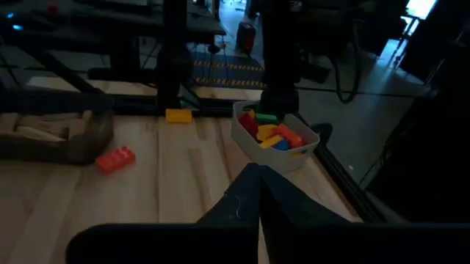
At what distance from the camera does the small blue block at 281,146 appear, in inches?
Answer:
Approx. 20.6 inches.
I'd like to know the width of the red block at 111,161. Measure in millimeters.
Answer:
Approx. 38 millimeters.
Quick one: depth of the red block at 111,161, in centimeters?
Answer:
Approx. 44.7 centimeters.
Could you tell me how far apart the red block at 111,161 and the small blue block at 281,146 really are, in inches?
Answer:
Approx. 13.5 inches.
